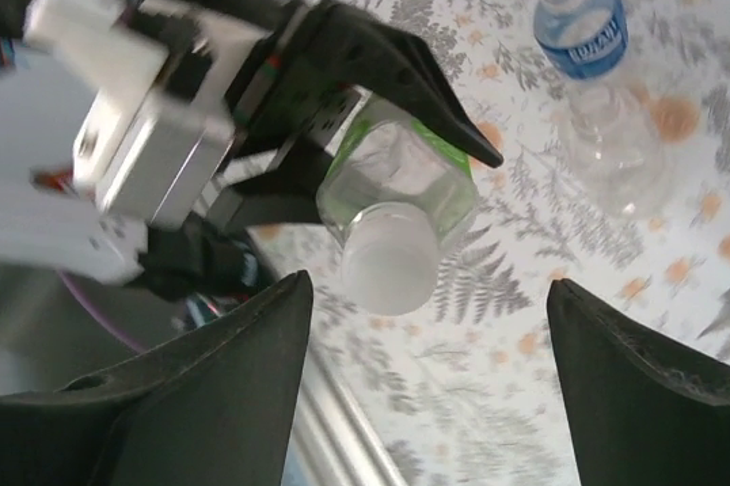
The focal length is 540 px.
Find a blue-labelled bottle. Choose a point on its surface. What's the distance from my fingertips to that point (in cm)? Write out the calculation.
Where the fingertips would meet: at (429, 288), depth ≈ 14.9 cm
Blue-labelled bottle: at (582, 25), depth ≈ 35.9 cm
Ahead = object depth − fingertip depth = 35.9 − 14.9 = 21.0 cm
Right of the fingertips ≈ 10.1 cm
Down from the fingertips ≈ -15.0 cm
Distance = √(ahead² + right² + down²) = √(21.0² + 10.1² + (-15.0)²) = 27.7 cm
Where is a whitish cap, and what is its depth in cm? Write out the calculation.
Location: (390, 257)
Edge pixels: (390, 202), (390, 315)
Size in the image = 315 − 202 = 113 px
Physical size ≈ 3.7 cm
Depth = focal length × physical size / size in the image = 540 × 3.7 / 113 = 17.7 cm
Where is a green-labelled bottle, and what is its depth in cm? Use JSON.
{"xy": [400, 183], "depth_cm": 20.8}
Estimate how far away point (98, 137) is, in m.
0.153
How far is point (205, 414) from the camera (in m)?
0.080
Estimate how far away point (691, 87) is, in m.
0.438
